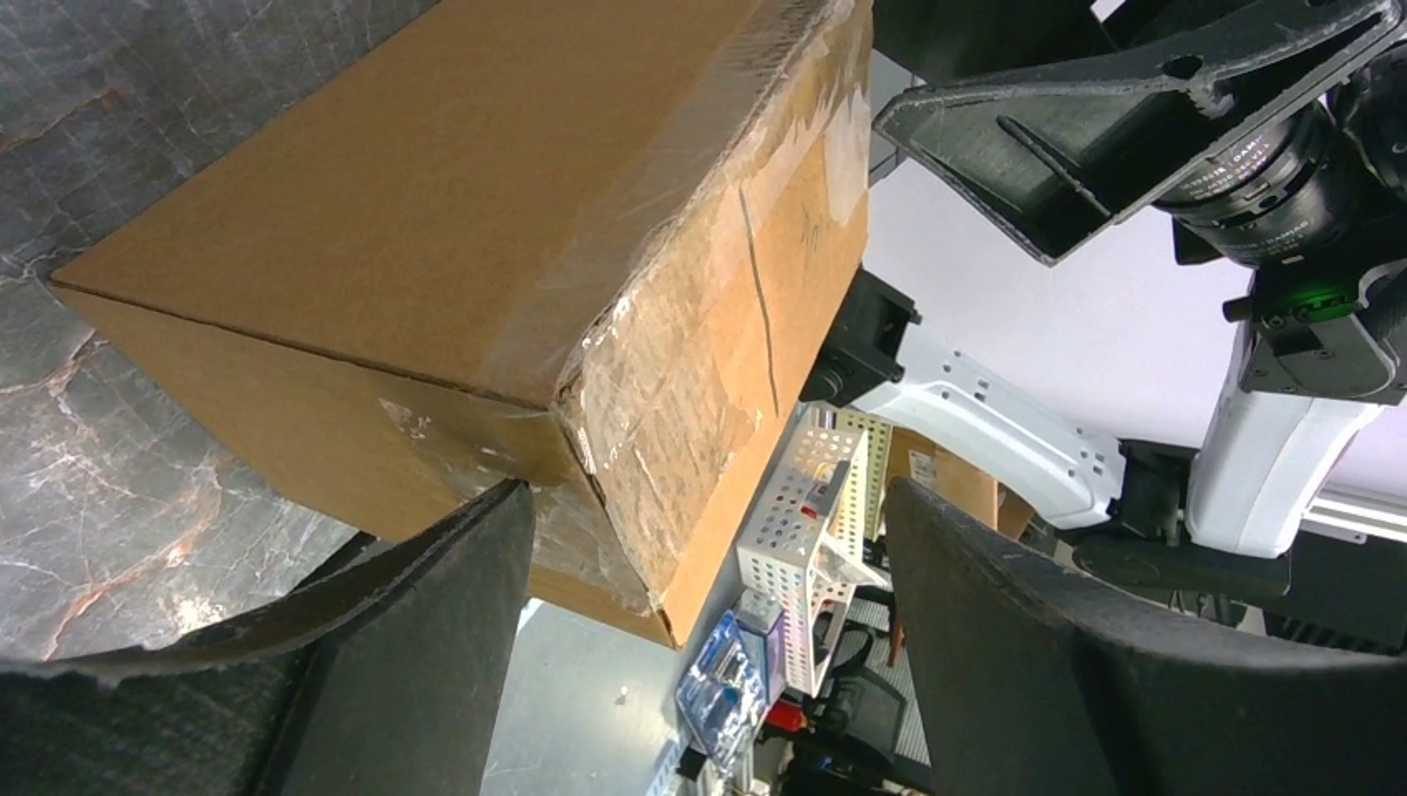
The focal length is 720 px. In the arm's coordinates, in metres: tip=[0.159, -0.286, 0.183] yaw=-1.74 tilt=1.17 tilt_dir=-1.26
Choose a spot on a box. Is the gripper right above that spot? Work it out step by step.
Box: at (495, 277)
Spot straight below the gripper: (638, 473)
Offset right in the picture ≈ -0.001 m
Offset up in the picture ≈ 0.039 m
Picture right, in the arm's axes = (cos(yaw), sin(yaw)) = (cos(-1.74), sin(-1.74)) = (-0.168, -0.986)
Picture up, in the arm's axes = (-sin(yaw), cos(yaw)) = (0.986, -0.168)
Move = offset right × picture right + offset up × picture up = -0.001 × (-0.168, -0.986) + 0.039 × (0.986, -0.168) = (0.039, -0.006) m
Goal = tip + move = (0.159, -0.286) + (0.039, -0.006) = (0.198, -0.292) m
Length of the move = √(0.039² + (-0.006)²) = 0.039 m
Lined up (within 0.02 m)? 0.039 ≥ 0.02, so no
